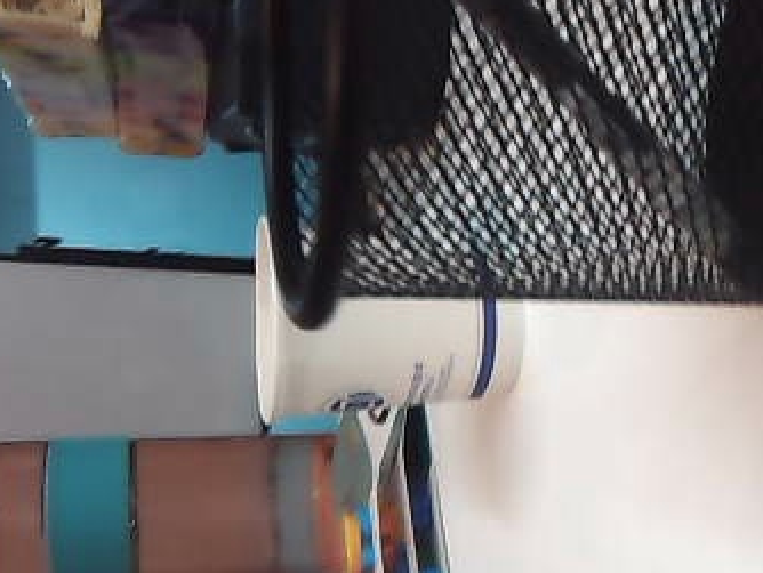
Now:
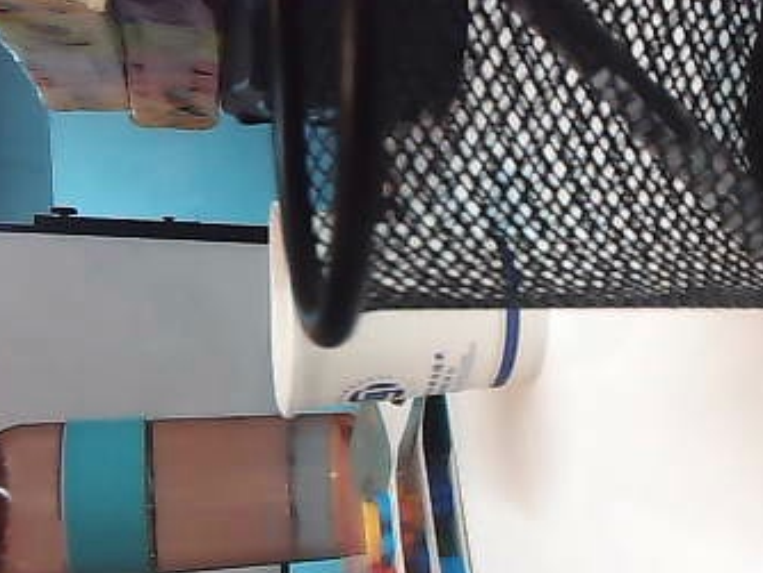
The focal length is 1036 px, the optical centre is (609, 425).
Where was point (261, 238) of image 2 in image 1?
[246, 266]
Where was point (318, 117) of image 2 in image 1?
[306, 129]
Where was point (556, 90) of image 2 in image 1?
[522, 98]
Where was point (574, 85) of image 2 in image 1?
[539, 94]
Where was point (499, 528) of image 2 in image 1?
[477, 538]
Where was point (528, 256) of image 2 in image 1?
[501, 258]
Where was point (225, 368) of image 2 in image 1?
[206, 398]
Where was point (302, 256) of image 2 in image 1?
[288, 253]
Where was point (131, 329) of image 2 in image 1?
[113, 358]
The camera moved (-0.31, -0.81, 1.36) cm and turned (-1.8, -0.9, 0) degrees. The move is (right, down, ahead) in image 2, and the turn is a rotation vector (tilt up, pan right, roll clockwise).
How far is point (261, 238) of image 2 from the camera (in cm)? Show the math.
Same point in image 1: (246, 266)
Lens distortion: small
Corrected for the turn = (246, 266) rotated by (1.8, 0.9, 0) degrees = (262, 233)
Shift in y = 233 - 238 = -5 px, too small to triangulate
Depth by eye ~ 240.5 cm
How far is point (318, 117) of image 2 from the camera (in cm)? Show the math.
Same point in image 1: (306, 129)
Lens distortion: small
Corrected for the turn = (306, 129) rotated by (1.8, 0.9, 0) degrees = (321, 95)
Shift in y = 95 - 117 = -22 px
Pixels from centre = 95 - 425 = -330 px
Depth = (focal length * move down - pixels from centre * move ahead) / shift = (1036 * (-0.81) - (-330) * 1.36) / (-22) = (-839.16 - (-448.8)) / (-22) = -390.36 / (-22) = 17.7 cm
